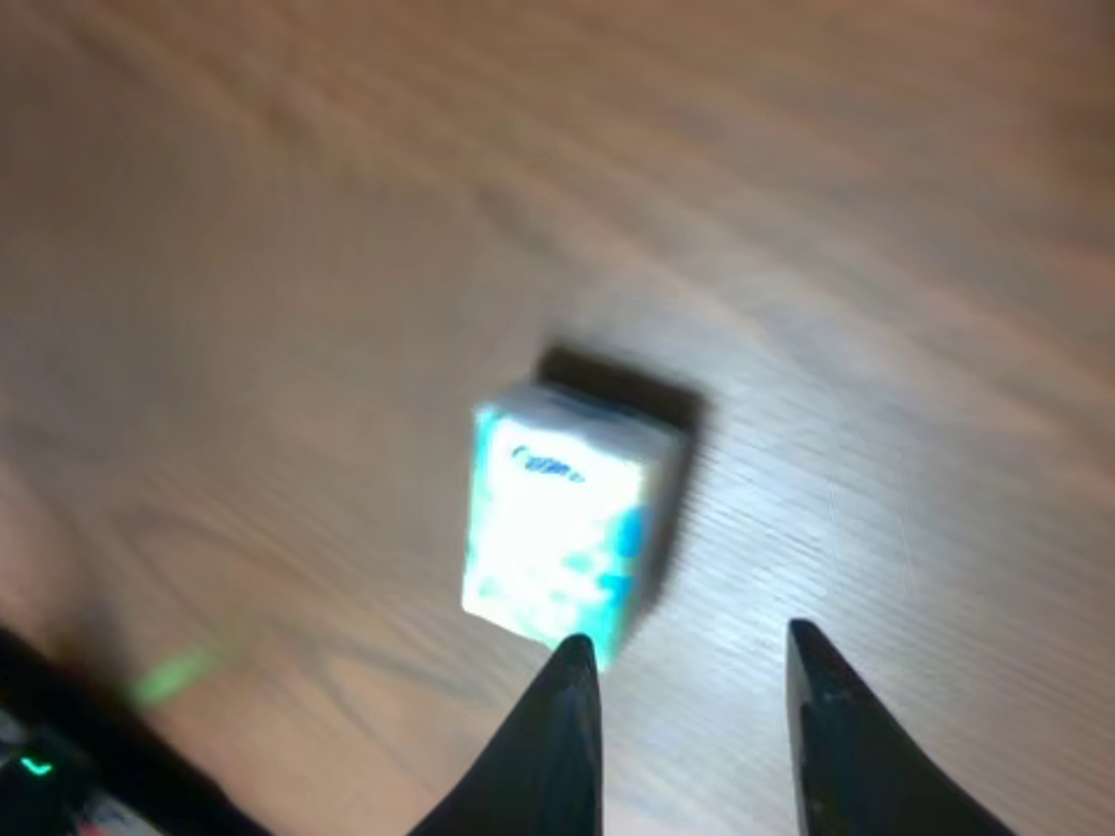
[request] teleop here, will the small box fit between the pads at 4.1 centimetres open? (Y/N)
[reply] N
[request] The small box — depth? Answer in centimeters. No need to be exact. Say it as you would aloud.
[reply] Twenty-one centimetres
